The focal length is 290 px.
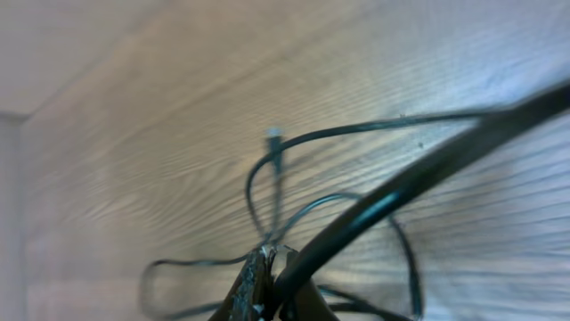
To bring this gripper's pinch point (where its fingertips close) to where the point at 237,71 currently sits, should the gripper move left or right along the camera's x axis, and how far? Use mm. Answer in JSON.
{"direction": "left", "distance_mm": 51}

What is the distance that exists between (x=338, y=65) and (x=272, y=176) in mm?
124

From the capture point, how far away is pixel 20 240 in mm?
658

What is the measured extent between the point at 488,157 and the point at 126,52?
0.503m

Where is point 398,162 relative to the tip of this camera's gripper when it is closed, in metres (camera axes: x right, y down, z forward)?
(0.094, -0.032, 0.138)

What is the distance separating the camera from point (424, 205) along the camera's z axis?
220 millimetres

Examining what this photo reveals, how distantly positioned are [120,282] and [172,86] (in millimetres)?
307

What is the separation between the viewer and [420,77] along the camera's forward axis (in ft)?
0.742

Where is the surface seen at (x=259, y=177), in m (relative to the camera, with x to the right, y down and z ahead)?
(-0.024, 0.020, 0.306)

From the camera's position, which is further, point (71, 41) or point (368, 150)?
point (71, 41)

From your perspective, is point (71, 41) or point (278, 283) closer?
point (278, 283)

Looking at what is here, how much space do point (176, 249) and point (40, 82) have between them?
462mm

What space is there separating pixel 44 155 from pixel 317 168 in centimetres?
65.0

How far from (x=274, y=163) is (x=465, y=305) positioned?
0.194m

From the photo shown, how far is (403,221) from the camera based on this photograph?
0.228 meters

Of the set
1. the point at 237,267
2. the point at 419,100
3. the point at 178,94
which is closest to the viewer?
the point at 419,100

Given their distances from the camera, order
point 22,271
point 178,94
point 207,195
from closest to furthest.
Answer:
point 207,195, point 178,94, point 22,271

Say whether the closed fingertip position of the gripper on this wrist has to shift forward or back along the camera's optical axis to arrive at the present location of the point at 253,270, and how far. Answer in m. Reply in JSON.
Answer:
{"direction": "back", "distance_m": 0.018}

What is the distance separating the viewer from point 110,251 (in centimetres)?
45.9

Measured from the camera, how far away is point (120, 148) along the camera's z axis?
45.7cm

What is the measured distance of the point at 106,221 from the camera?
18.51 inches

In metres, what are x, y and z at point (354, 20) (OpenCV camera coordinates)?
(0.065, -0.124, 0.257)

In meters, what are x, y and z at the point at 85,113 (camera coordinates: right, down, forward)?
(-0.364, -0.084, 0.529)

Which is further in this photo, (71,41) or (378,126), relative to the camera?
(71,41)

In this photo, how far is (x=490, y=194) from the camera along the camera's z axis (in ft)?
0.651

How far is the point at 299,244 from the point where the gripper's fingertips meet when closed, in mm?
189

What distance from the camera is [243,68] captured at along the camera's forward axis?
32.5 centimetres
